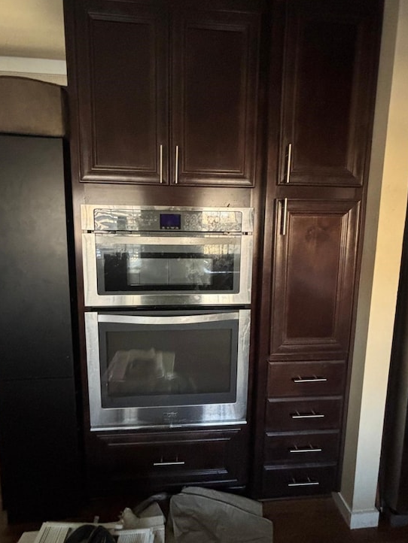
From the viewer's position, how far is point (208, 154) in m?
1.51

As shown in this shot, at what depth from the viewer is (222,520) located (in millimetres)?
1636

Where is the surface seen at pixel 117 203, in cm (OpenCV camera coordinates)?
(-39, -31, 149)

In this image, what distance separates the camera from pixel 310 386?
170cm

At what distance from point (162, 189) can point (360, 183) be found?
0.90 meters

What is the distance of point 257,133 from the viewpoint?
1524 millimetres

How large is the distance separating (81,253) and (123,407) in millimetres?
770

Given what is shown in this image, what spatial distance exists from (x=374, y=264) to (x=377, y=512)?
48.4 inches

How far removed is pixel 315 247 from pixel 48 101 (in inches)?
51.7

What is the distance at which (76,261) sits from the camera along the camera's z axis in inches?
60.0

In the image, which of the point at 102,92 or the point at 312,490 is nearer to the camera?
the point at 102,92

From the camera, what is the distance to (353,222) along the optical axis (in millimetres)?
1568

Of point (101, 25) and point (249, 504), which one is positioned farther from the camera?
point (249, 504)

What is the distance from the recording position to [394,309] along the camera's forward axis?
153cm

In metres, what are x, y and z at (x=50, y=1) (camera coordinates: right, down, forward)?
(-0.74, -1.30, 1.57)

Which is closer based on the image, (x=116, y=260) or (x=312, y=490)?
(x=116, y=260)

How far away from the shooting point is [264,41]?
1.47 metres

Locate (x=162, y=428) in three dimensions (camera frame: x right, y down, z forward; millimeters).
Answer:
(-209, 776, 1692)

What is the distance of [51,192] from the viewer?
1.41 meters

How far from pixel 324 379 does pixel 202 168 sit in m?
1.18

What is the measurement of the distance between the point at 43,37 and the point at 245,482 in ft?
8.82
